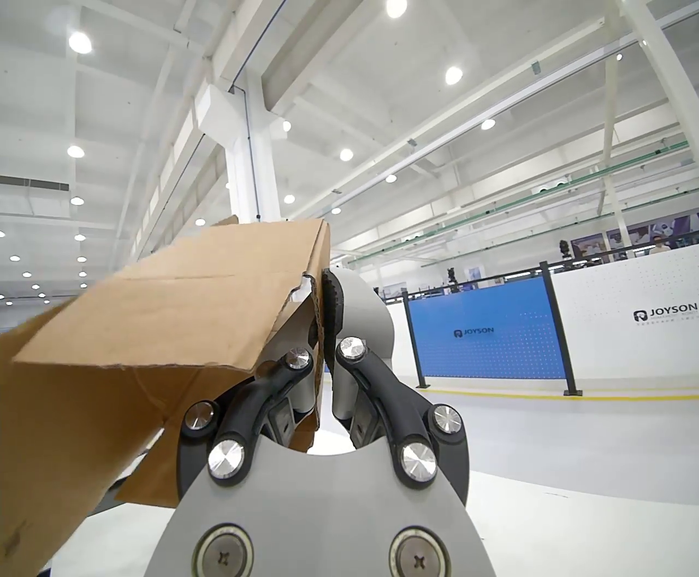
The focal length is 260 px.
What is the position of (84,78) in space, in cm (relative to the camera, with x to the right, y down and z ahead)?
(-245.6, -205.5, 244.8)

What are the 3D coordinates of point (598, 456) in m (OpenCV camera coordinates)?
(1.502, 0.965, 1.305)

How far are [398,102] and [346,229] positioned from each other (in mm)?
2756

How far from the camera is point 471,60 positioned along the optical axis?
9.595 ft

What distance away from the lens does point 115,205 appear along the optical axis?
434.1cm

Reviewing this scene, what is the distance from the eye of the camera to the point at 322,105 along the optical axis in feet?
10.62

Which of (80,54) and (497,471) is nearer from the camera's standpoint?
(497,471)

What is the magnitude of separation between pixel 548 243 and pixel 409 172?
2649 millimetres

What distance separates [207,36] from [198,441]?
3.63 metres

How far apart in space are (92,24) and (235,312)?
3.61 m

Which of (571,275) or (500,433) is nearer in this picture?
(500,433)

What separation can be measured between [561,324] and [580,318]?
15.4cm

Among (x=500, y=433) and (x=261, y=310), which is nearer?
(x=261, y=310)

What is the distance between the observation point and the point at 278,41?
258.8 cm

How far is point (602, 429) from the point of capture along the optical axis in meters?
1.53

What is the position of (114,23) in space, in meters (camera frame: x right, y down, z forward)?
(-1.890, -2.293, 2.099)

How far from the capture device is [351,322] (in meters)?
0.10

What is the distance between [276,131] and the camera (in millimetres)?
3267

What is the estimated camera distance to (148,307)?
0.08 m

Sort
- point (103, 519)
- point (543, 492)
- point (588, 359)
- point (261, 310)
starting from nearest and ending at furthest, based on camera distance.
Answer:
point (261, 310)
point (543, 492)
point (103, 519)
point (588, 359)

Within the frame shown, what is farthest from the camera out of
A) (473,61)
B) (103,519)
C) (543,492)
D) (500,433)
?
(473,61)

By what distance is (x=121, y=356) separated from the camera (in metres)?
0.06

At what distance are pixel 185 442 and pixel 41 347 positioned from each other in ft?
0.15
